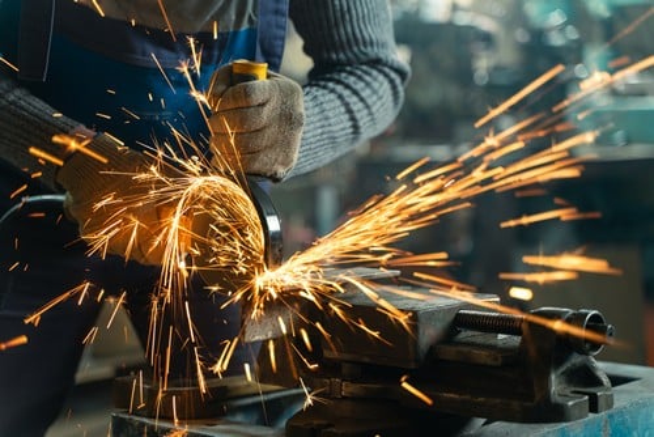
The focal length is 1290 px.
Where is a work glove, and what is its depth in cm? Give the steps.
Location: (114, 202)
Edge pixels: (86, 145), (156, 264)
Span in the image = √((156 − 86)² + (264 − 145)²) = 138 px
Real span ≈ 15.9 cm
Depth = focal length × real span ÷ span in the image = 1290 × 15.9 ÷ 138 = 148.6 cm
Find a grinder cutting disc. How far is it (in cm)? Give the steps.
Location: (267, 221)
Edge pixels: (254, 177), (279, 264)
Span in the image = √((279 − 254)² + (264 − 177)²) = 91 px
Real span ≈ 9.9 cm
Depth = focal length × real span ÷ span in the image = 1290 × 9.9 ÷ 91 = 140.3 cm
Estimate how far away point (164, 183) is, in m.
1.47
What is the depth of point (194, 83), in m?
1.71
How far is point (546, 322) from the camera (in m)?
1.29
